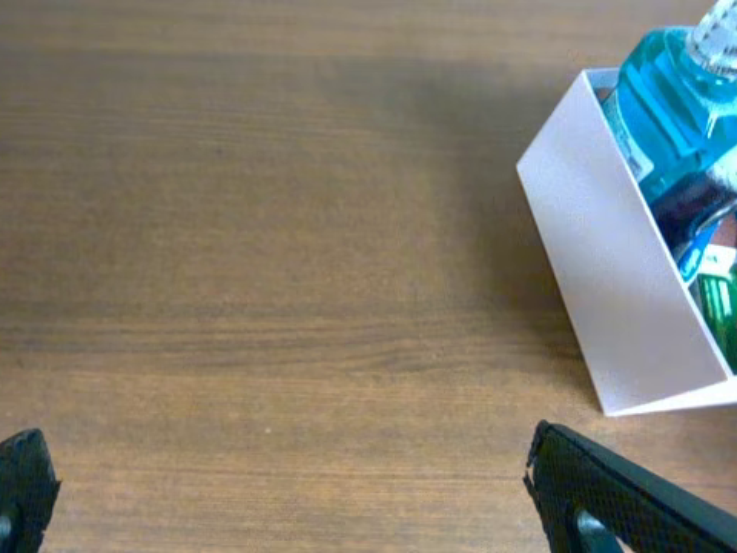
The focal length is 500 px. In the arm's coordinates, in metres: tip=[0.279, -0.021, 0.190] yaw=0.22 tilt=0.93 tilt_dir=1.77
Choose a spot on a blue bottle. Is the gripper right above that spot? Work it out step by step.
Blue bottle: pixel (676, 109)
Where the gripper would land: (285, 504)
Offset right in the picture ≈ 0.192 m
Offset up in the picture ≈ 0.174 m
Picture right, in the arm's axes = (cos(yaw), sin(yaw)) = (cos(0.22), sin(0.22)) = (0.976, 0.218)
Picture up, in the arm's axes = (-sin(yaw), cos(yaw)) = (-0.218, 0.976)
Move = offset right × picture right + offset up × picture up = 0.192 × (0.976, 0.218) + 0.174 × (-0.218, 0.976) = (0.149, 0.212) m
New position = tip + move = (0.279, -0.021) + (0.149, 0.212) = (0.428, 0.191) m
Distance to move = √(0.149² + 0.212²) = 0.259 m
Lined up (within 0.02 m)? 0.259 ≥ 0.02, so no
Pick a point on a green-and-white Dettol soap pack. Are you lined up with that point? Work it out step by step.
Green-and-white Dettol soap pack: pixel (734, 289)
Where the gripper would land: (285, 504)
Offset right in the picture ≈ 0.276 m
Offset up in the picture ≈ 0.121 m
Picture right, in the arm's axes = (cos(yaw), sin(yaw)) = (cos(0.22), sin(0.22)) = (0.976, 0.218)
Picture up, in the arm's axes = (-sin(yaw), cos(yaw)) = (-0.218, 0.976)
Move = offset right × picture right + offset up × picture up = 0.276 × (0.976, 0.218) + 0.121 × (-0.218, 0.976) = (0.243, 0.178) m
New position = tip + move = (0.279, -0.021) + (0.243, 0.178) = (0.522, 0.157) m
Distance to move = √(0.243² + 0.178²) = 0.301 m
Lined up (within 0.02 m)? 0.301 ≥ 0.02, so no
